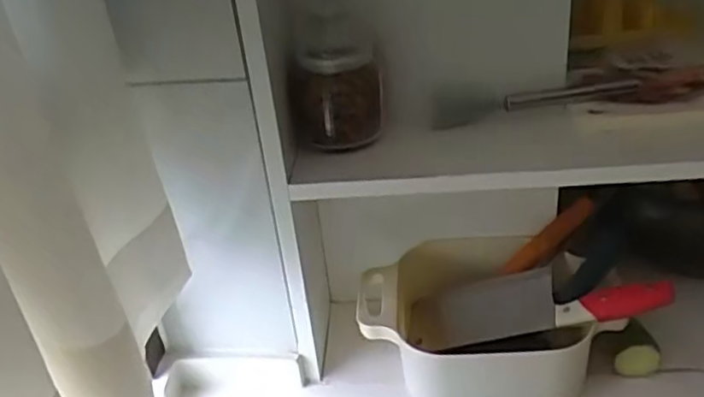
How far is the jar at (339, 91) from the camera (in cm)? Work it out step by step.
Opposite edges: (339, 47), (339, 150)
True size ~ 10.8 cm
Size in the image = 150 - 47 = 103 px
Focal length ~ 660 px
Distance = focal length * true size / size in the image = 660 * 10.8 / 103 = 69.2 cm
